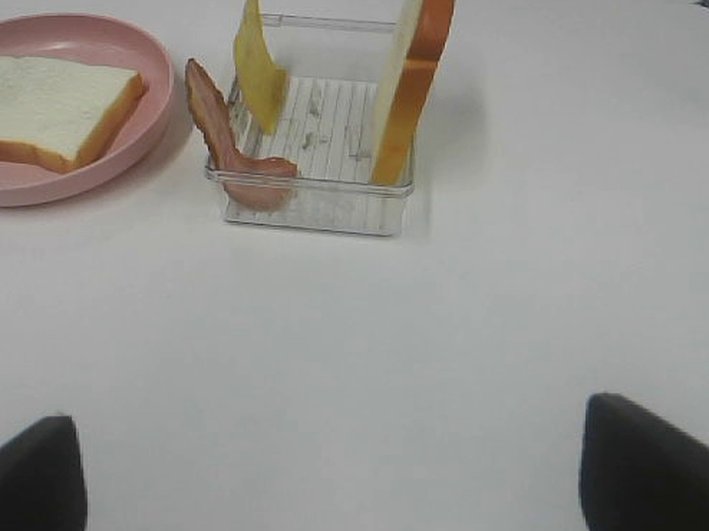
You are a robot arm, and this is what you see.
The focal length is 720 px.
[request] Am I right that the surface at 310,373 is closer to the camera than the surface at 579,137, or not? Write 1 for yes and 0 for no.
[reply] 1
[request] Is the camera more than 60 cm away from the surface at 477,300? Write 1 for yes and 0 for no.
[reply] 0
[request] Has the surface at 497,372 got more than 86 cm of space between it and the camera? Write 1 for yes and 0 for no.
[reply] 0
